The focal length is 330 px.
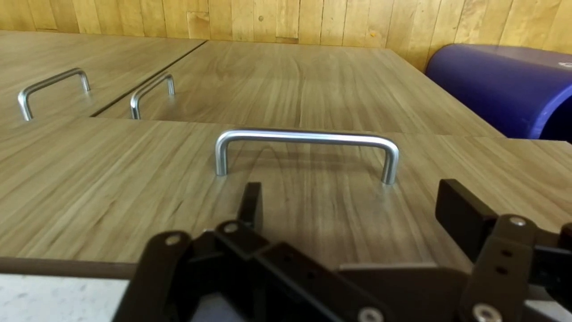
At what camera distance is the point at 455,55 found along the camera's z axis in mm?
727

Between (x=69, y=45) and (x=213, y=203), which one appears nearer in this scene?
(x=213, y=203)

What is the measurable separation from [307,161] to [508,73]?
45.6cm

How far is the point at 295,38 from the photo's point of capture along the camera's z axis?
2.734 ft

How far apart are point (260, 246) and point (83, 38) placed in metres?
0.801

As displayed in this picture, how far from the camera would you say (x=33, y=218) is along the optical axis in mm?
164

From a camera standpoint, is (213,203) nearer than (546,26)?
Yes

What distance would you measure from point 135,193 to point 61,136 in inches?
4.21

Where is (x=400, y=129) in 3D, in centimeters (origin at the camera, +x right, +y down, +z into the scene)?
(12.0, -3.1, 35.4)

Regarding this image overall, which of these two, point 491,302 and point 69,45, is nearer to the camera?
point 491,302

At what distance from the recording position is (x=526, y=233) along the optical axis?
104 millimetres

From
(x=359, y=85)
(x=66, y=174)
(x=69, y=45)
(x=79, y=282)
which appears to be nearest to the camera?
(x=79, y=282)

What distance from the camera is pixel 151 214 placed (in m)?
0.170

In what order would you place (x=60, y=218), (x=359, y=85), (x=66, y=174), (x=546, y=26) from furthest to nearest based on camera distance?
(x=546, y=26) > (x=359, y=85) > (x=66, y=174) > (x=60, y=218)

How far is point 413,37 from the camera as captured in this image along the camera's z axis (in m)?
0.831

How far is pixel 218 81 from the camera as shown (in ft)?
1.572

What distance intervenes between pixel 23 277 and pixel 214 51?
1.958 feet

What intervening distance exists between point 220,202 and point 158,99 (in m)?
0.262

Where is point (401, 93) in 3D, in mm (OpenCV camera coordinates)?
(161, -91, 469)

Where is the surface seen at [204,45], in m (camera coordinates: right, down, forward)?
(-0.181, -0.239, 0.701)

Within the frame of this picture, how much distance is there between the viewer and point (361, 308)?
0.070 metres

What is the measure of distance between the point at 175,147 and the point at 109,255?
0.104 m

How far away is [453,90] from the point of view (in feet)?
2.112
